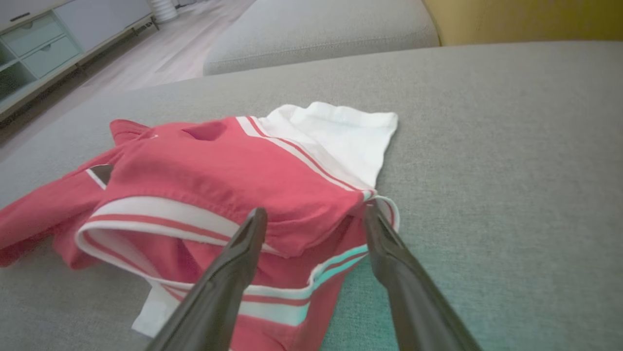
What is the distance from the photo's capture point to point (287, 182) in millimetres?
127

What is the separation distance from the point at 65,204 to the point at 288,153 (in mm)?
143

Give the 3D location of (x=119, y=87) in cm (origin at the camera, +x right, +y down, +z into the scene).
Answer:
(-131.2, -73.3, 159.0)

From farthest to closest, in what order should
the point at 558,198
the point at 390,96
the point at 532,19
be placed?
the point at 532,19 > the point at 390,96 > the point at 558,198

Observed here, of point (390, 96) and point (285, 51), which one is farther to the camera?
point (285, 51)

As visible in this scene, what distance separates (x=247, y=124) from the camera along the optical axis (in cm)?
20.7

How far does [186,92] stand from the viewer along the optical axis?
1.179 feet

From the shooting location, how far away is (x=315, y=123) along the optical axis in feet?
0.718

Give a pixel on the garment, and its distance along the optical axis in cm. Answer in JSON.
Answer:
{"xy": [233, 176], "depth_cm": 12.5}

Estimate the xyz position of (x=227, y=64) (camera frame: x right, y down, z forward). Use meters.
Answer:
(-0.198, -0.304, 0.555)

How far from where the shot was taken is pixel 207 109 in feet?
0.984

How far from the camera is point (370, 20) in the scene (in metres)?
0.495

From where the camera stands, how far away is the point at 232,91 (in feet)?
1.069

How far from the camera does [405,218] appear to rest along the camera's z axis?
15.7 centimetres

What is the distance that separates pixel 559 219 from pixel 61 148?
0.553m

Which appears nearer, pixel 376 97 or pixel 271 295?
pixel 271 295

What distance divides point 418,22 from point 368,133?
45.0 centimetres

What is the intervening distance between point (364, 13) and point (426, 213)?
54.3 centimetres
